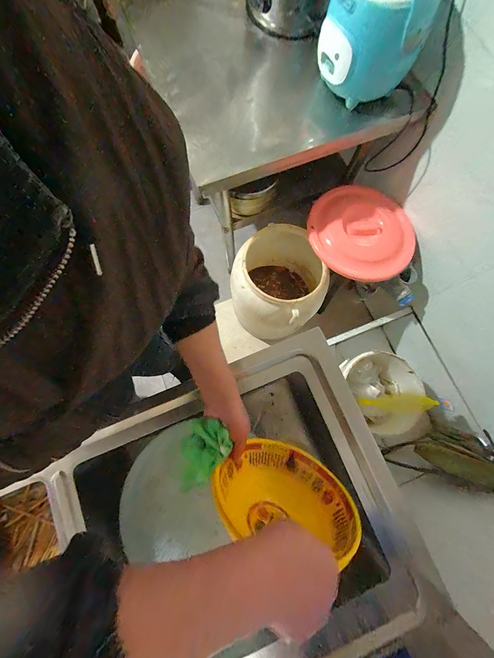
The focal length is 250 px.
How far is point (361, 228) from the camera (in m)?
0.821
